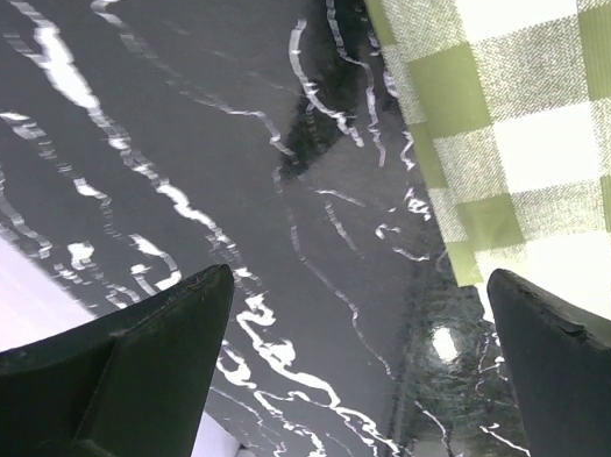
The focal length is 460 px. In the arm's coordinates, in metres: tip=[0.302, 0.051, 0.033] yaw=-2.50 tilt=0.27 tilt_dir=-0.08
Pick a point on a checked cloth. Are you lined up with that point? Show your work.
Checked cloth: at (562, 68)
Where the gripper would land: (374, 233)
Error right in the image ~ 0.047 m
Error up in the image ~ 0.067 m
Image right, in the arm's axes = (cos(yaw), sin(yaw)) = (cos(-2.50), sin(-2.50)) = (-0.801, -0.598)
Image up, in the arm's axes = (-sin(yaw), cos(yaw)) = (0.598, -0.801)
Move = error right * image right + error up * image up = 0.047 * (-0.801, -0.598) + 0.067 * (0.598, -0.801) = (0.002, -0.082) m
Target = tip + move = (0.302, 0.051) + (0.002, -0.082) = (0.304, -0.031) m
Distance to move = sqrt(0.002**2 + (-0.082)**2) = 0.082 m
Lined up (within 0.02 m)? 0.082 >= 0.02, so no
